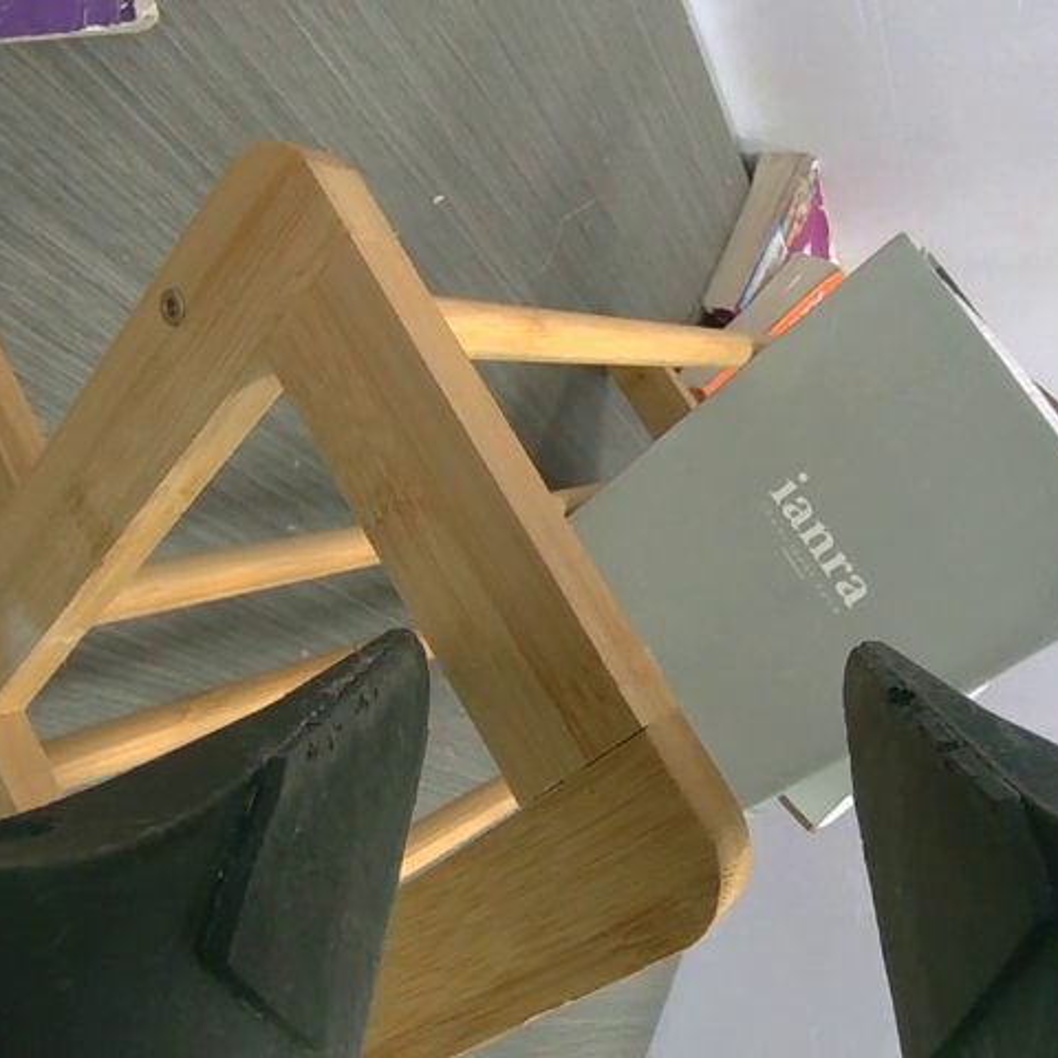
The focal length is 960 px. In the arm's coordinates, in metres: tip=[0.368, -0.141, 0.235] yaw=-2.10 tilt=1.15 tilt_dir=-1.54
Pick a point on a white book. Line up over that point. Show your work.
White book: at (871, 501)
Where the gripper would land: (155, 528)
Offset right in the image ≈ 0.229 m
Offset up in the image ≈ -0.048 m (measured in the arm's xy plane; from this camera angle, the point appears above the landing spot)
Image right, in the arm's axes = (cos(yaw), sin(yaw)) = (cos(-2.10), sin(-2.10)) = (-0.505, -0.863)
Image up, in the arm's axes = (-sin(yaw), cos(yaw)) = (0.863, -0.505)
Move = offset right * image right + offset up * image up = 0.229 * (-0.505, -0.863) + (-0.048) * (0.863, -0.505) = (-0.157, -0.173) m
Target = tip + move = (0.368, -0.141) + (-0.157, -0.173) = (0.211, -0.314) m
Distance to move = sqrt((-0.157)^2 + (-0.173)^2) = 0.234 m
Lined up before the move (within 0.02 m)? 0.234 >= 0.02, so no
